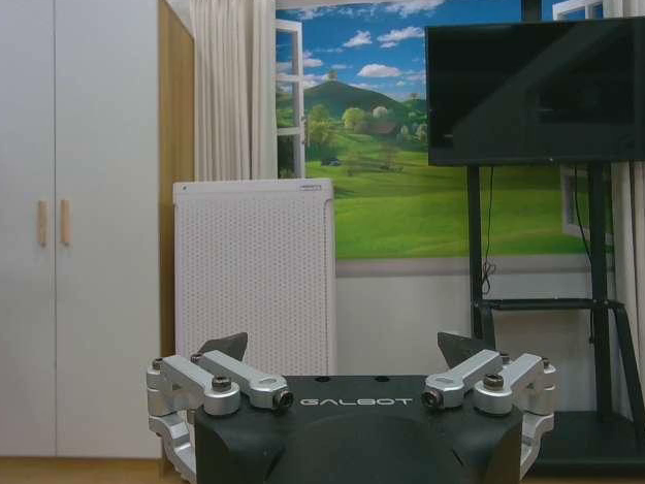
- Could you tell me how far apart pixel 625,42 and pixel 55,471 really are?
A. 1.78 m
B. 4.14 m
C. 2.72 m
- C
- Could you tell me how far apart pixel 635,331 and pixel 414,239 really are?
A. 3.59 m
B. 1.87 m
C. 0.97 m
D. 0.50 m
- C
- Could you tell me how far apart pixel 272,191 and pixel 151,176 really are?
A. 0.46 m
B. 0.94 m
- A
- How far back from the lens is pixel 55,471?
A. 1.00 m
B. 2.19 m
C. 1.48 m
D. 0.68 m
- C
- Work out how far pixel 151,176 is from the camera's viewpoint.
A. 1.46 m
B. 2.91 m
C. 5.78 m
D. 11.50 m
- A
